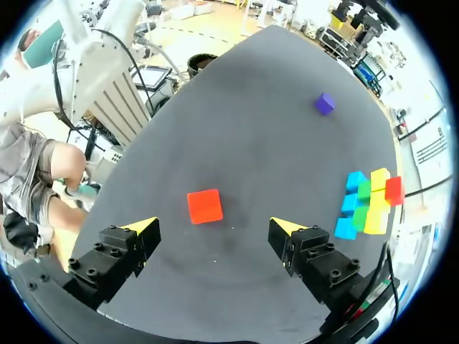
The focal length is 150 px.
(1) Someone wants to drag the purple cube near (324,104) to the red cube near (204,206). Do they drag it right or left in the picture?
Solution: left
(2) does moving the red cube near (204,206) to the purple cube near (324,104) mean bringing it closer to the camera or farther from the camera?
Solution: farther
(3) In this gripper camera view, is the red cube near (204,206) too wide to fit between fingers that open to 1 centimeter?
Solution: Yes.
(4) Down or up: in the picture, where is the purple cube near (324,104) compared with the red cube near (204,206)?
Solution: up
